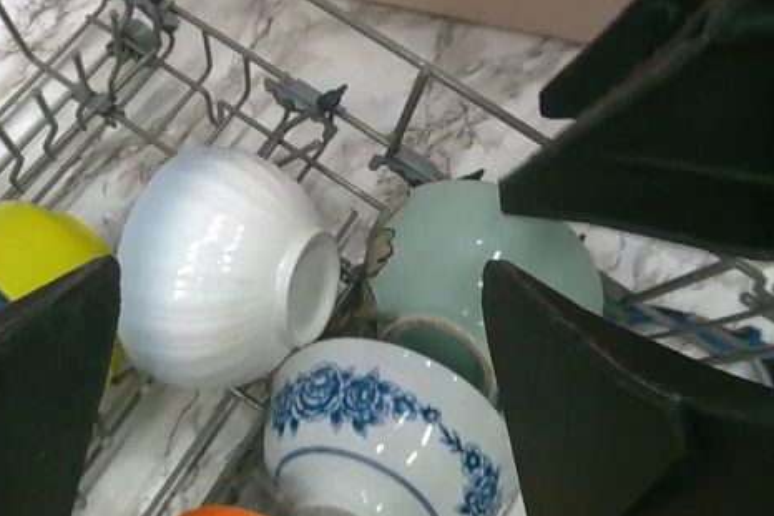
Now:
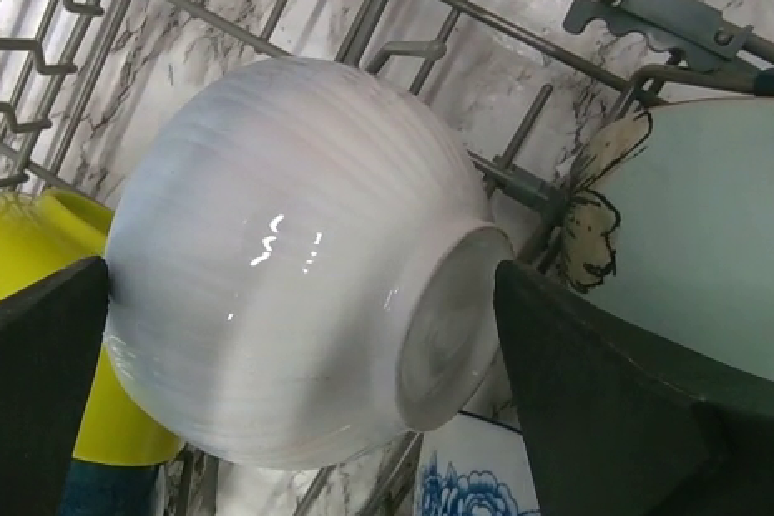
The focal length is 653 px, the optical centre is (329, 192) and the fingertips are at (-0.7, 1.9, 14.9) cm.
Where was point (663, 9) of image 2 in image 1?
[412, 163]
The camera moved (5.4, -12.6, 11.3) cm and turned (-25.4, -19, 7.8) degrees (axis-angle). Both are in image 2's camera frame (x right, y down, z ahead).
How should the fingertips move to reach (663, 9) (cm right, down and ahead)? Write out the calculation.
Match in image 1: (412, 163)
Lens distortion: small
With the camera's turn undone = (412, 163) rotated by (25.4, 19, -7.8) degrees = (656, -212)
Disparity in y = -212 - 9 = -221 px
Pixels from centre = -212 - 192 = -404 px
Depth = (focal length × move down - pixels from centre × move ahead) / disparity = (653 × (-12.6) - (-404) × 11.3) / (-221) = (-8227.8 - (-4565.2)) / (-221) = -3662.6 / (-221) = 16.6 cm
Right of the camera = (x - centre x) × depth / focal length = (663 - 329) × 16.6 / 653 = 8.5 cm
Down from the camera = (y - centre y) × depth / focal length = (9 - 192) × 16.6 / 653 = -4.7 cm
Offset = (right, down, depth) - fingertips = (8.5, -4.7, 16.6) - (-0.7, 1.9, 14.9) = (9.2, -6.6, 1.7) cm
Would closing now pinch that exact spot? no
